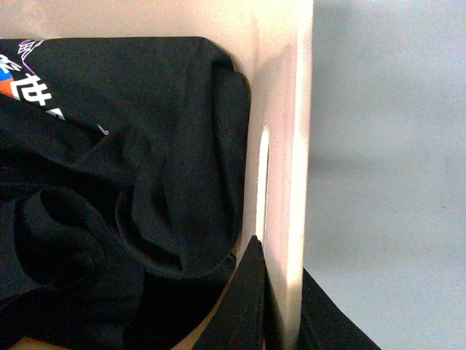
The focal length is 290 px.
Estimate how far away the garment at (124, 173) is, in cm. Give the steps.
Physical span ≈ 22.0 cm
Edges: (124, 38), (124, 331)
Span in the image = 331 − 38 = 293 px
Depth = focal length × physical span ÷ span in the image = 290 × 22.0 ÷ 293 = 21.8 cm
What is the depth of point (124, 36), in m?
0.202
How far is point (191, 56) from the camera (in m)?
0.191
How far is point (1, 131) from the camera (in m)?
0.243
